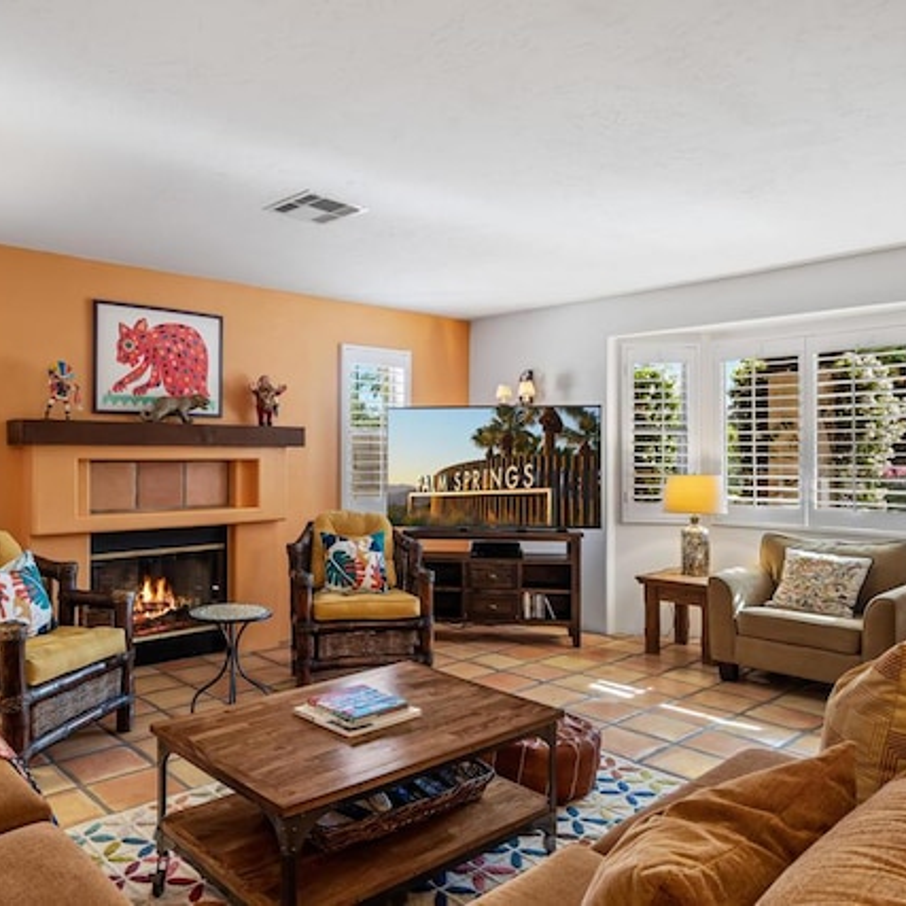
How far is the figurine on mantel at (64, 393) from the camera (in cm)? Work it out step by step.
Edges: (65, 361), (61, 417)
True span ≈ 32.0 cm
Span in the image = sqrt((65 - 61)^2 + (417 - 361)^2) = 56 px
Focal length ≈ 800 px
Distance = focal length * true span / span in the image = 800 * 32.0 / 56 = 457.1 cm
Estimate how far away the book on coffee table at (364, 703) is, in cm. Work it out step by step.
Edges: (309, 702), (408, 706)
True span ≈ 34.3 cm
Span in the image = sqrt((408 - 309)^2 + (706 - 702)^2) = 99 px
Distance = focal length * true span / span in the image = 800 * 34.3 / 99 = 277.2 cm
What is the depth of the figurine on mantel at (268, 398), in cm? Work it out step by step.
Edges: (265, 374), (265, 426)
True span ≈ 34.9 cm
Span in the image = 426 - 374 = 52 px
Distance = focal length * true span / span in the image = 800 * 34.9 / 52 = 536.9 cm
